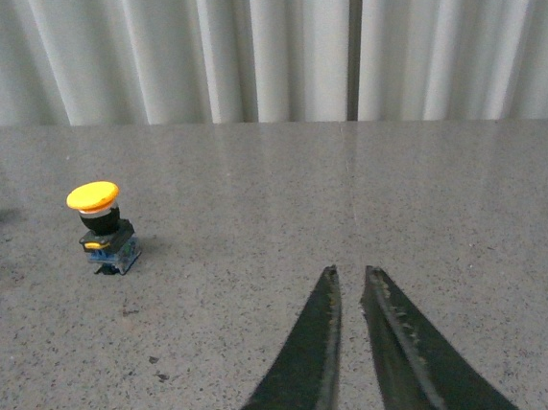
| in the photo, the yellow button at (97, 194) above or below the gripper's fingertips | above |
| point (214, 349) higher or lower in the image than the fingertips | lower |
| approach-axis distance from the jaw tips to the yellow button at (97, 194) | 18.4 cm |
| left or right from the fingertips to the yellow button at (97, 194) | left |
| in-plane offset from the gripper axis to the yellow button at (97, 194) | left by 17.5 cm / down by 8.3 cm |
